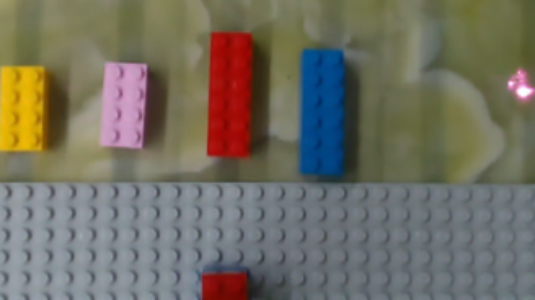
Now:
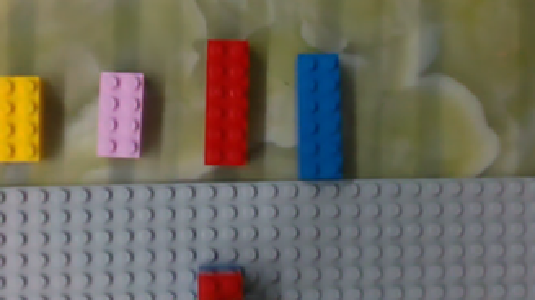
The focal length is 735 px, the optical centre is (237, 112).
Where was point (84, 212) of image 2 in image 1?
[89, 209]
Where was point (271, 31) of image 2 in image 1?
[274, 26]
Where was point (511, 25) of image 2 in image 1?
[513, 21]
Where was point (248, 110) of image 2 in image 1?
[251, 103]
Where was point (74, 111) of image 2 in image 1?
[78, 103]
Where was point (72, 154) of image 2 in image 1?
[75, 145]
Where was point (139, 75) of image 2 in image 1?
[143, 66]
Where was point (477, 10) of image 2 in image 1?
[479, 7]
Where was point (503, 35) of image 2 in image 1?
[505, 31]
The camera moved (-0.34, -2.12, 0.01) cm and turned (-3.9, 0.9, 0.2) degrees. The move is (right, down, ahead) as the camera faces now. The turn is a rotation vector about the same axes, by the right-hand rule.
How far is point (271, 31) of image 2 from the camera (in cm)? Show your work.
Same point in image 1: (274, 26)
Lens distortion: small
Without the rotation = (274, 26) rotated by (3.9, -0.9, -0.2) degrees = (262, -25)
Parallax in y = -25 − 31 = -56 px
Pixels from centre = -25 − 112 = -137 px
Depth = (focal length × move down − pixels from centre × move ahead) ÷ parallax = (735 × (-2.12) − (-137) × 0.01) ÷ (-56) = (-1558.2 − (-1.37)) ÷ (-56) = -1556.83 ÷ (-56) = 27.8 cm
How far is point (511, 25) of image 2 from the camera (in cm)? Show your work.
Same point in image 1: (513, 21)
Lens distortion: small
Without the rotation = (513, 21) rotated by (3.9, -0.9, -0.2) degrees = (502, -31)
Parallax in y = -31 − 25 = -56 px
Pixels from centre = -31 − 112 = -143 px
Depth = (focal length × move down − pixels from centre × move ahead) ÷ parallax = (735 × (-2.12) − (-143) × 0.01) ÷ (-56) = (-1558.2 − (-1.43)) ÷ (-56) = -1556.77 ÷ (-56) = 27.8 cm
